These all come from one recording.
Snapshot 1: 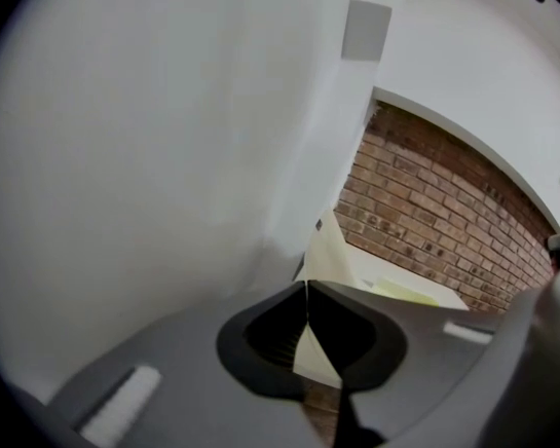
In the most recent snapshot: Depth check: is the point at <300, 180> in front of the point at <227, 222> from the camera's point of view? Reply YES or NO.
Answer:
NO
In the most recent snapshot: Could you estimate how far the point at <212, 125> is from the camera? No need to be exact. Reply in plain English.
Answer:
Approximately 0.21 meters.
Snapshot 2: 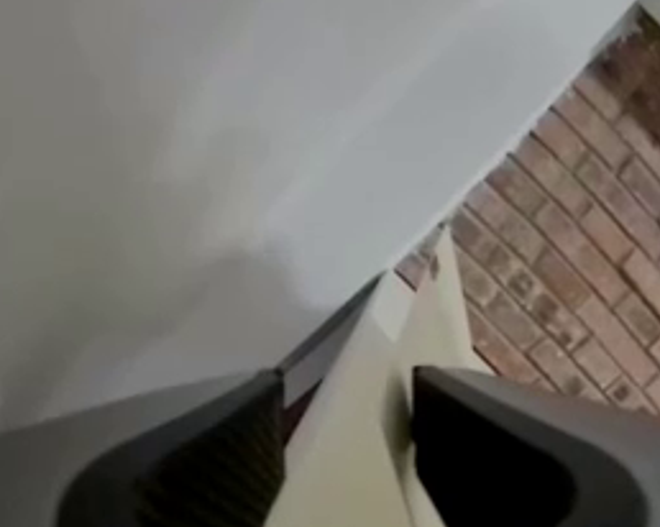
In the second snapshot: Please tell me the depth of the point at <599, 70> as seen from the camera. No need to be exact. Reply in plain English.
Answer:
Somewhere near 0.55 meters.
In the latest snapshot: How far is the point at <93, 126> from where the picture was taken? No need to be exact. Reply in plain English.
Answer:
Roughly 0.17 meters.
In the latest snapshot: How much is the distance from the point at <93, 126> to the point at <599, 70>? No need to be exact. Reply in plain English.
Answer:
Straight line: 0.78 meters.
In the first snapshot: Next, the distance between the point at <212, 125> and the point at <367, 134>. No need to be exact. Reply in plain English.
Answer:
approx 0.67 meters
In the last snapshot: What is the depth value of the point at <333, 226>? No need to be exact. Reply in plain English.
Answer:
Estimated at 0.51 meters.
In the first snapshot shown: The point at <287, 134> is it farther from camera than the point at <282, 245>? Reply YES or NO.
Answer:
NO
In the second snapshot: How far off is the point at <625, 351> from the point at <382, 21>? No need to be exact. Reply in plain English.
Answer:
0.75 meters or so.
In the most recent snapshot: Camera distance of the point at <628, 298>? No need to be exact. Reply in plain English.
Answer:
About 0.62 meters from the camera.
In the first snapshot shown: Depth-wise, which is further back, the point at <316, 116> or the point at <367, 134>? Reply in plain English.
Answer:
The point at <367, 134> is deeper.
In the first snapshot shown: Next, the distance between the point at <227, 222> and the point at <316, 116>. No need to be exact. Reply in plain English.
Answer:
Straight line: 0.46 meters.
